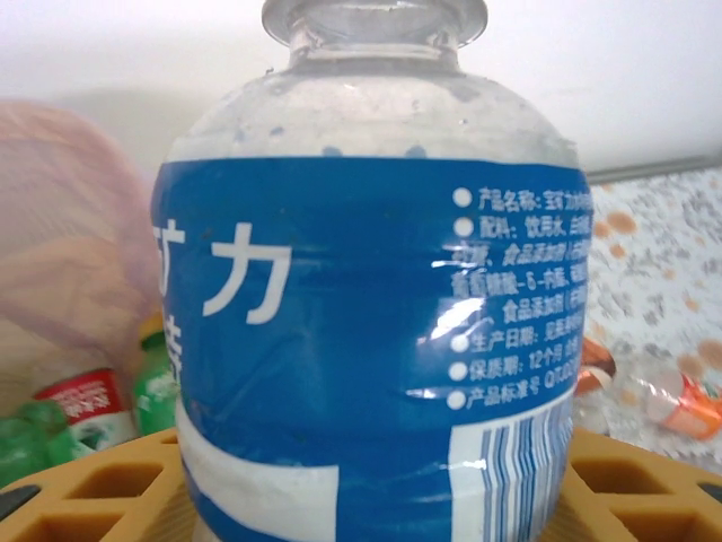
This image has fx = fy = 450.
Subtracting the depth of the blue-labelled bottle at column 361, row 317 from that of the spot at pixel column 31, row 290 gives 26.7 centimeters.
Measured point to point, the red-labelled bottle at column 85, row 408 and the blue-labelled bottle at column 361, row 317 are 38.2 centimeters apart.
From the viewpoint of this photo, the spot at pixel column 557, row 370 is 6.1 centimeters away.
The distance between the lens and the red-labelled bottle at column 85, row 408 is 34.9 centimeters.
